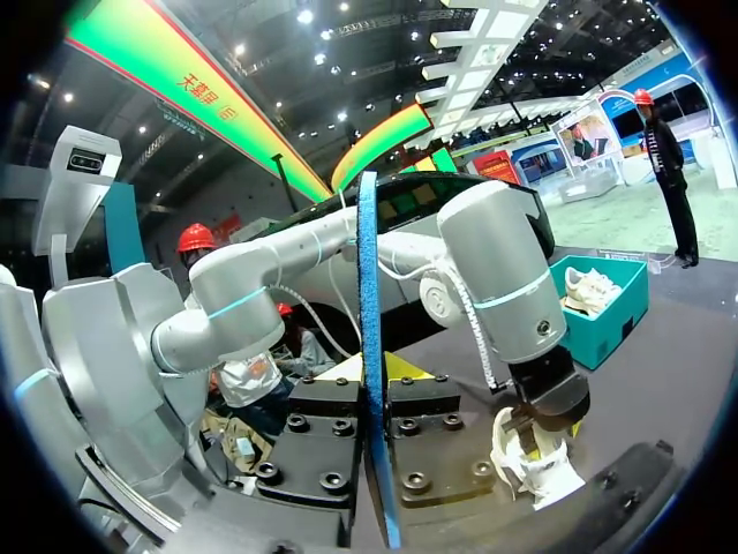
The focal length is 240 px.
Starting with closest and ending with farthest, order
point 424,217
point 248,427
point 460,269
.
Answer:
point 460,269 < point 248,427 < point 424,217

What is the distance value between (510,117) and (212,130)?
896.5 centimetres

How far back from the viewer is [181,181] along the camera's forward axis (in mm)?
5184

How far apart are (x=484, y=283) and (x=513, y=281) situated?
2.8 centimetres

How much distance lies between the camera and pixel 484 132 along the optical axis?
674.6cm

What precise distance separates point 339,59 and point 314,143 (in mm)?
2822

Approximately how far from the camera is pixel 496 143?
6580 mm

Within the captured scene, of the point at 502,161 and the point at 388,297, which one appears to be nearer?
the point at 388,297

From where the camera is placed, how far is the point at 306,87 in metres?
4.519

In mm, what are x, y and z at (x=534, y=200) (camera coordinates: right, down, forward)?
(2110, -863, 2642)

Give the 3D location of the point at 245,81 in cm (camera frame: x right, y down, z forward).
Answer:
(-281.7, -402.0, 363.7)

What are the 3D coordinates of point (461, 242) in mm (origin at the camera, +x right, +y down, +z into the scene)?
(85, -22, 227)

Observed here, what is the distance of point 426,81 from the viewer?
5.385 metres

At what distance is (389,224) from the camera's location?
2.760m

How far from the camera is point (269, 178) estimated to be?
6.199 metres

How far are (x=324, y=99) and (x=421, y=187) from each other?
4.444 meters

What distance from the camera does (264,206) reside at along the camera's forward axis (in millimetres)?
6235

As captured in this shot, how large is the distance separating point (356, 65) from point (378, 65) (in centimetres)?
56.8

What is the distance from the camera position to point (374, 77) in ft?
15.966

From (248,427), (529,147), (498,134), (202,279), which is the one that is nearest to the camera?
(202,279)

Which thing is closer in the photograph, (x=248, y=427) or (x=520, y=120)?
(x=248, y=427)

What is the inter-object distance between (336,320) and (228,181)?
19.821 feet

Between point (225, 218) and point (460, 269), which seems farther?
point (225, 218)
